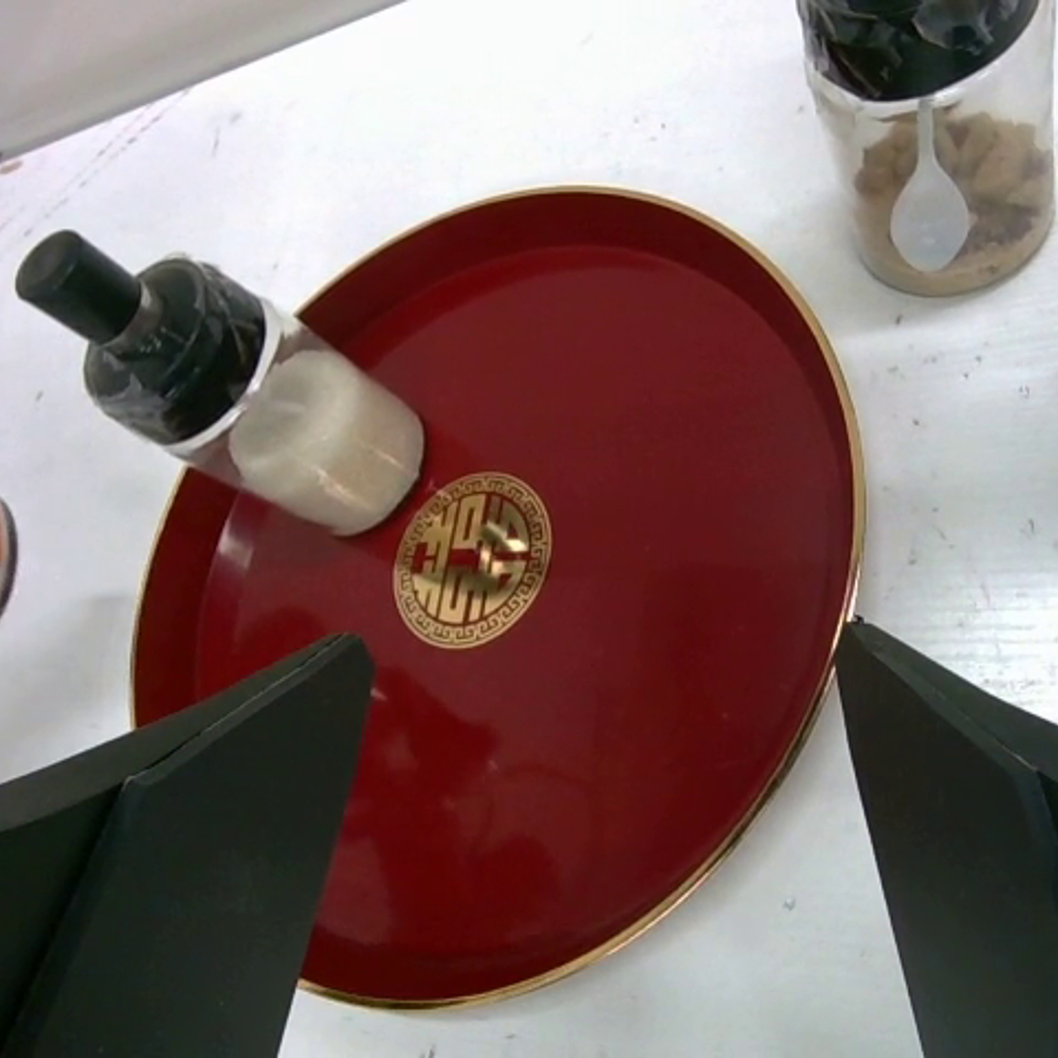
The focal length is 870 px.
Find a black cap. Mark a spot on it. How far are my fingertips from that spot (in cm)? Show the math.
Where the fingertips would meet: at (600, 649), depth ≈ 14.9 cm
Black cap: at (69, 281), depth ≈ 24.3 cm
Forward = object depth − fingertip depth = 24.3 − 14.9 = 9.4 cm
Right of the fingertips ≈ -15.4 cm
Down from the fingertips ≈ -9.2 cm
Distance = √(forward² + right² + down²) = √(9.4² + (-15.4)² + (-9.2)²) = 20.3 cm
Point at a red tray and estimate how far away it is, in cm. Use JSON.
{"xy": [598, 607], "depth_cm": 30.0}
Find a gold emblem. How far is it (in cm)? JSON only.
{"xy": [477, 549], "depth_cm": 33.0}
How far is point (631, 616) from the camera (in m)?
0.293
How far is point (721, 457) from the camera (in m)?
0.300
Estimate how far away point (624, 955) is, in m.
0.259
